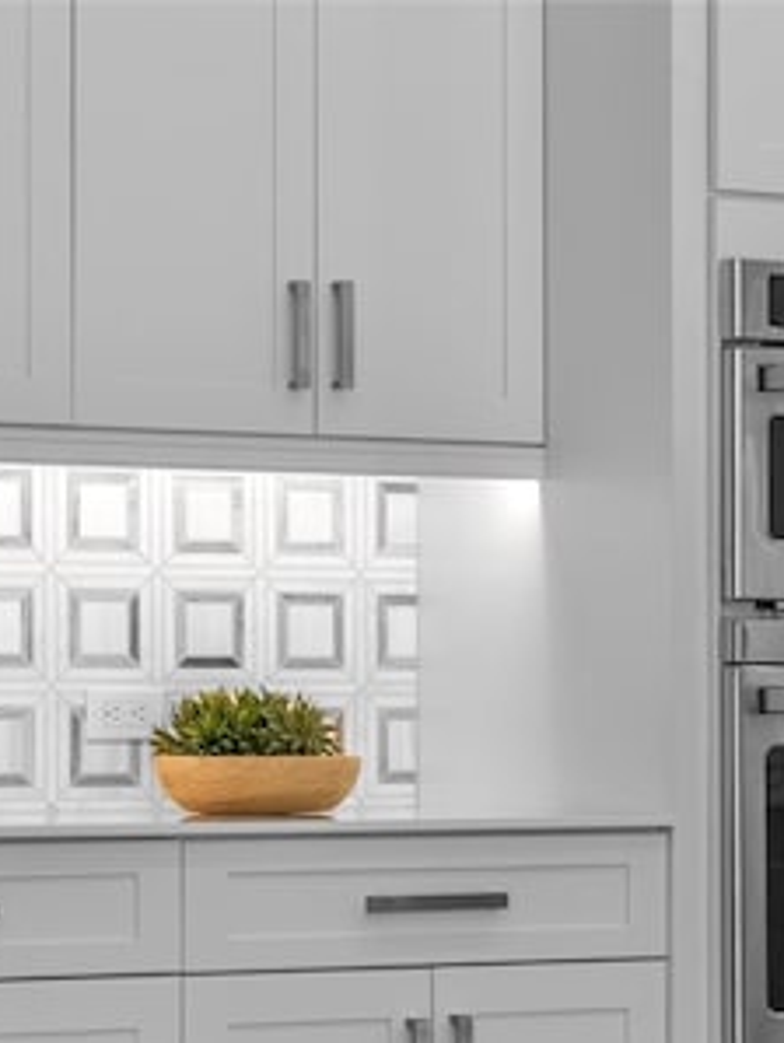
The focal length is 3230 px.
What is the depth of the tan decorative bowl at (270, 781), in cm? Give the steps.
Opposite edges: (159, 784), (358, 782)
Actual size ≈ 24.8 cm
Size in pixels = √((358 − 159)² + (784 − 782)²) = 199 px
Depth = focal length × actual size / size in pixels = 3230 × 24.8 / 199 = 402.5 cm
